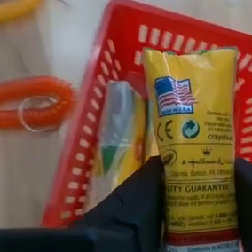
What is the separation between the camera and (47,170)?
0.606 feet

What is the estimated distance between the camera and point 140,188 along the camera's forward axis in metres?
0.08

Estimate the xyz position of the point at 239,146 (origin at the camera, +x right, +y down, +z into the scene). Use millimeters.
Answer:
(74, 13, 178)

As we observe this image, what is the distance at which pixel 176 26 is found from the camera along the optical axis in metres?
0.15

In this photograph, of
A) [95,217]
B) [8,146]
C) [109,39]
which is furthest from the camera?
[8,146]

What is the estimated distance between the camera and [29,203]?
0.18 metres

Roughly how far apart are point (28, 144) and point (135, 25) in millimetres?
97

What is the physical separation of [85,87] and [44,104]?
0.202 feet

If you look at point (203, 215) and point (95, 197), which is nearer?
point (203, 215)

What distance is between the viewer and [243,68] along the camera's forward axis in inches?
6.62

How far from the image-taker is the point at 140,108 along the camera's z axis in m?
0.16

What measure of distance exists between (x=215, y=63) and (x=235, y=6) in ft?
0.49

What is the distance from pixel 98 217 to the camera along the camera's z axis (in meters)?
0.06

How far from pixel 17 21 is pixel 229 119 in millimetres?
169

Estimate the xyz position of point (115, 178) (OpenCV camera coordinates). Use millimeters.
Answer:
(-4, 27, 149)

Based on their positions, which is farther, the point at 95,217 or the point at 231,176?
the point at 231,176

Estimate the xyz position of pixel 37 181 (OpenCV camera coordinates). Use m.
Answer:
(-0.052, 0.033, 0.183)

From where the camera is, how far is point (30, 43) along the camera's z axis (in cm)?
20.1

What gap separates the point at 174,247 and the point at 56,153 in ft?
0.39

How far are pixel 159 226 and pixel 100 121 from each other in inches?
2.84

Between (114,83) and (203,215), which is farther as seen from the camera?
(114,83)

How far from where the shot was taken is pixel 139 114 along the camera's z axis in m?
0.16

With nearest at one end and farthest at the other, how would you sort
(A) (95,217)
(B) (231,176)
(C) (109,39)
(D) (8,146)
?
(A) (95,217), (B) (231,176), (C) (109,39), (D) (8,146)
